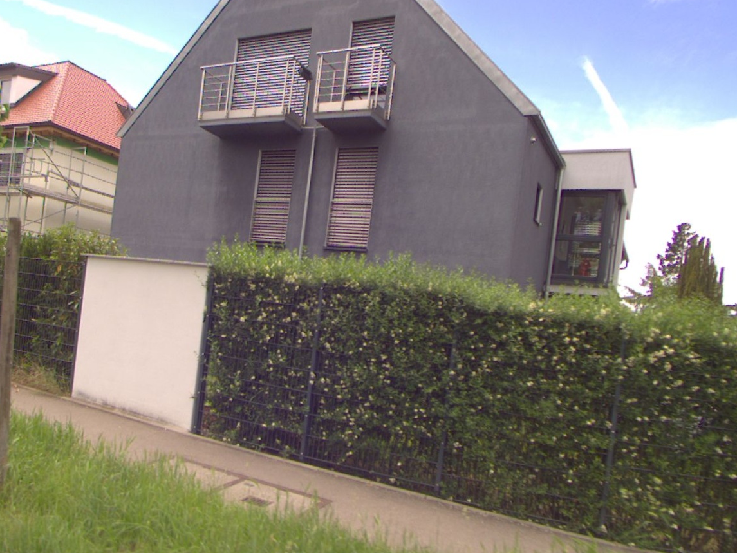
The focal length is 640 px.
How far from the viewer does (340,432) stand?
5.97 m

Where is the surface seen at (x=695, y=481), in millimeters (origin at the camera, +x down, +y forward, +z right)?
(1752, 5968, 2841)

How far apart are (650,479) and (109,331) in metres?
5.71

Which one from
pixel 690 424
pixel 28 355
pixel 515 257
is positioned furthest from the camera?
pixel 515 257

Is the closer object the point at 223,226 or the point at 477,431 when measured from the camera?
the point at 477,431

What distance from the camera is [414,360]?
580 centimetres

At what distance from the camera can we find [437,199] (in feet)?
45.1

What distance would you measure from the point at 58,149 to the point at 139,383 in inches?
765

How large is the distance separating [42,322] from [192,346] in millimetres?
2549

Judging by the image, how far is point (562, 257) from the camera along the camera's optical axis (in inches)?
775

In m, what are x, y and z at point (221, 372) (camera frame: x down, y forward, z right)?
(0.96, 6.46, -1.53)

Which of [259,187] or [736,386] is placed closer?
[736,386]

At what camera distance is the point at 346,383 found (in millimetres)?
6025

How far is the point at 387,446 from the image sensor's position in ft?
22.8

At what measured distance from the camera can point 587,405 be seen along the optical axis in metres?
5.66

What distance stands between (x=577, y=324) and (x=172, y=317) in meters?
4.06

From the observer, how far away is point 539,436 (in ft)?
18.3

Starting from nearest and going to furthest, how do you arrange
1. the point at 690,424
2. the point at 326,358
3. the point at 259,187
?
the point at 690,424
the point at 326,358
the point at 259,187

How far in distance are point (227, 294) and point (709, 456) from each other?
4.52 metres

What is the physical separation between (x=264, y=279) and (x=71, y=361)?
3064mm

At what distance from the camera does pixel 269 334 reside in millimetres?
6336

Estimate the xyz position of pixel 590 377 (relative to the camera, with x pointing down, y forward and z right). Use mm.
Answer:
(821, 5557, 1812)

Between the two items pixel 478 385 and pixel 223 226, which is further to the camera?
pixel 223 226
